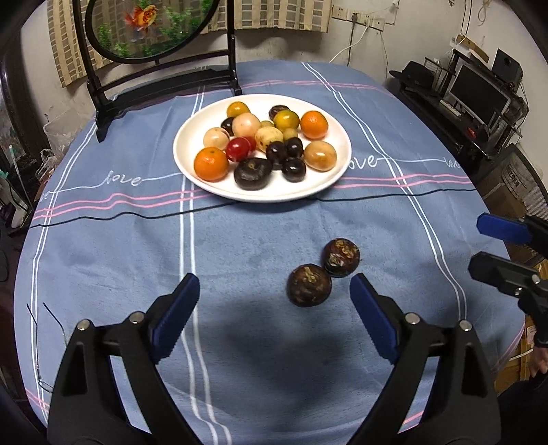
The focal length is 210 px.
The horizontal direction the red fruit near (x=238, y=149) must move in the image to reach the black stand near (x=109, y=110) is left.
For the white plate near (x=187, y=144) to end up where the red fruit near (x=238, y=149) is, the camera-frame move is 8.7 centimetres to the right, 2.7 centimetres down and 4.3 centimetres back.
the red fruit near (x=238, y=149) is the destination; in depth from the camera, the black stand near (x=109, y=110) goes closer
